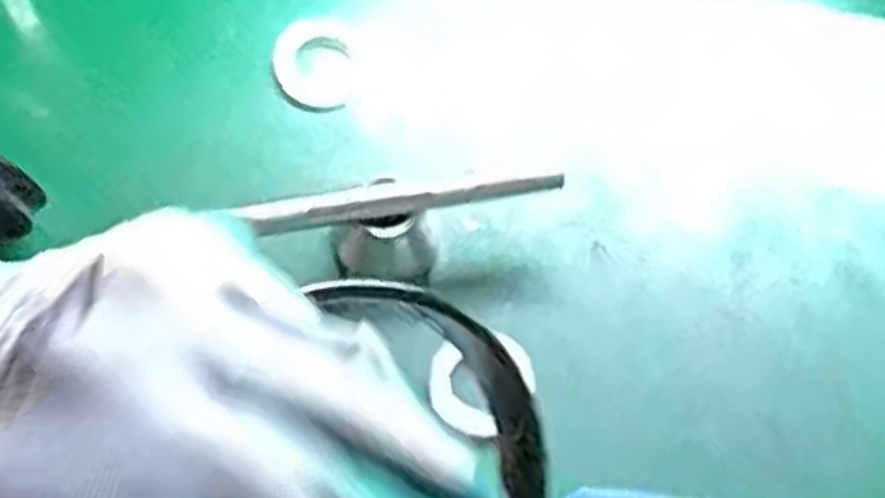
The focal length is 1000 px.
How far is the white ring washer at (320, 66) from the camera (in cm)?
64.2
